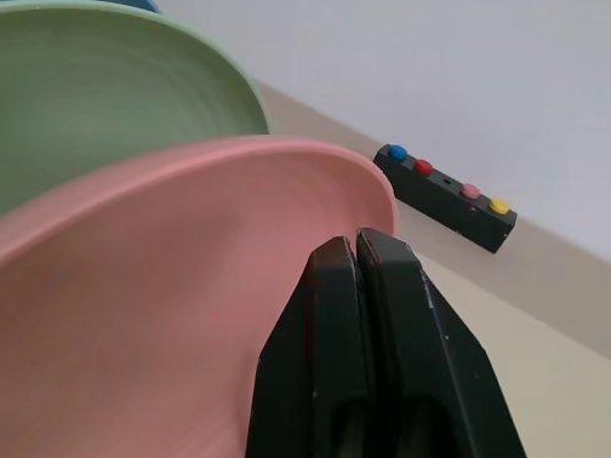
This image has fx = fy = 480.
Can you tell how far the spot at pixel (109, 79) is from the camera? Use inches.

5.6 in

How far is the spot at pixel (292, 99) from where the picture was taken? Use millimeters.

669 mm

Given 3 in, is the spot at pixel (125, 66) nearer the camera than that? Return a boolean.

false

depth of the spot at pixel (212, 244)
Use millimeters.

131 mm

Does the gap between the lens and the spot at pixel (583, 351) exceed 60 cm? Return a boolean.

false

